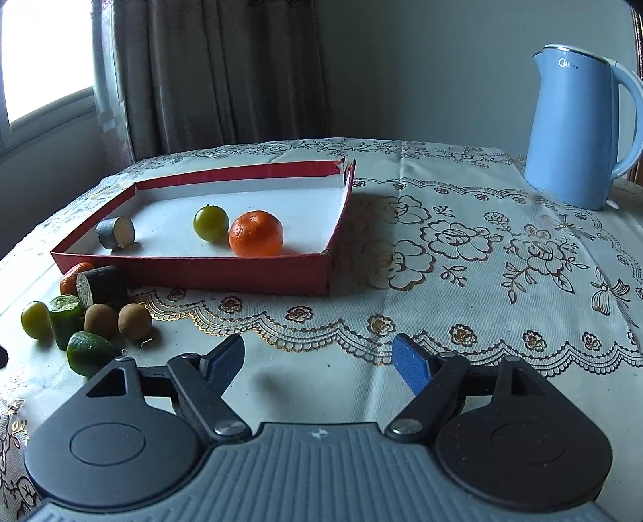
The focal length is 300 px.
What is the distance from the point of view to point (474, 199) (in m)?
0.32

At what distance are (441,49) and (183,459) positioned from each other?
3.902 feet

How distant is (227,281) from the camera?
0.21 metres

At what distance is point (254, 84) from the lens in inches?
35.37

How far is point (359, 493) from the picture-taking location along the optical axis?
39 mm

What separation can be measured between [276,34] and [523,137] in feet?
3.29

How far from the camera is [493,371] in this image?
0.08m

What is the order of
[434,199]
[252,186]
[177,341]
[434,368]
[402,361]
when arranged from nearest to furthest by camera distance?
[434,368]
[402,361]
[177,341]
[434,199]
[252,186]

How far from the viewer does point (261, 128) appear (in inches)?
39.70

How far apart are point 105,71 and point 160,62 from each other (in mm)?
191

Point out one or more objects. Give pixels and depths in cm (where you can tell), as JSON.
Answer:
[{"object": "red tray", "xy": [193, 272], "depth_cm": 20.8}, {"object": "blue kettle", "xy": [578, 128]}, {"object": "floral tablecloth", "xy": [461, 249], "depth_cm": 24.0}, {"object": "green tomato", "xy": [211, 223], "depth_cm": 26.5}]

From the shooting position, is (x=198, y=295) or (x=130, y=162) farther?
(x=130, y=162)

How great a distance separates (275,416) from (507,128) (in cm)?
109.2

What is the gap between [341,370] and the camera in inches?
6.23

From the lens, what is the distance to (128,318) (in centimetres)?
17.4

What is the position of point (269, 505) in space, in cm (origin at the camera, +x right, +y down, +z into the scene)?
(-0.8, 3.8, 3.6)

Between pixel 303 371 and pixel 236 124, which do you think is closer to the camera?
pixel 303 371

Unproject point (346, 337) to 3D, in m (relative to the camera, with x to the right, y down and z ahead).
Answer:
(0.016, 0.042, 0.177)
